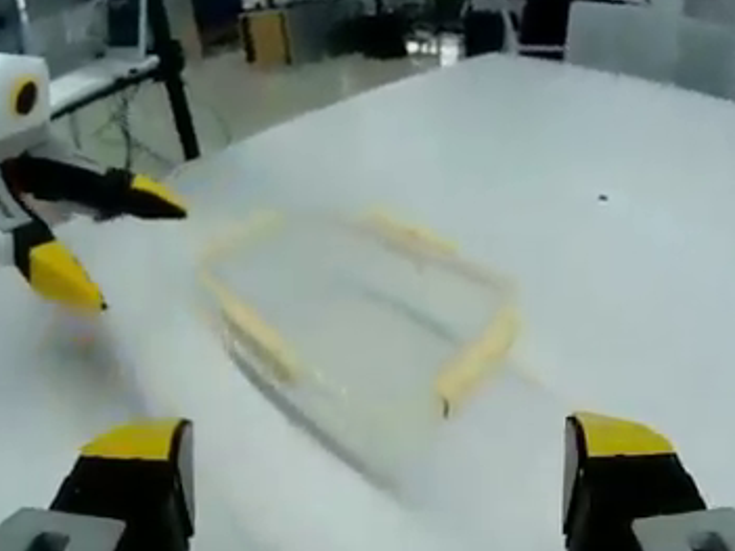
line length the surface at (398,493) to the surface at (689,137):
628 mm
extra depth of the surface at (689,137) over the surface at (635,380):
271 mm
camera-nearest of the surface at (398,493) and the surface at (499,407):
the surface at (398,493)
larger camera distance the surface at (708,7) or the surface at (310,191):
the surface at (708,7)
range to the surface at (687,334):
252 mm
straight-line distance the surface at (499,407) to the surface at (635,380):
90 mm
distance between the surface at (687,334) and the surface at (708,7):
2310 mm
